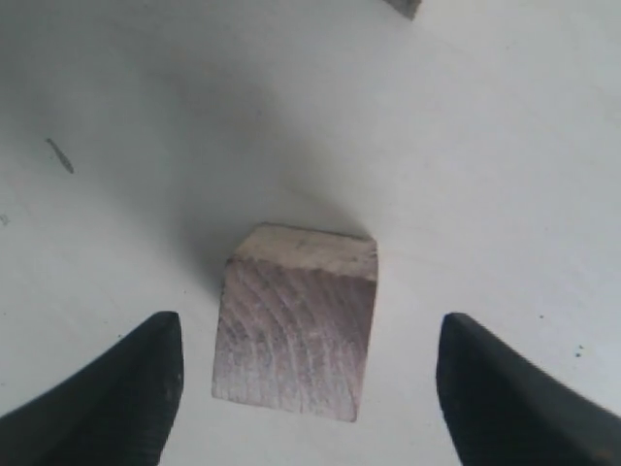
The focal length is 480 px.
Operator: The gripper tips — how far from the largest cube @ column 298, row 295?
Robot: Around 1.2 centimetres, I'd say.
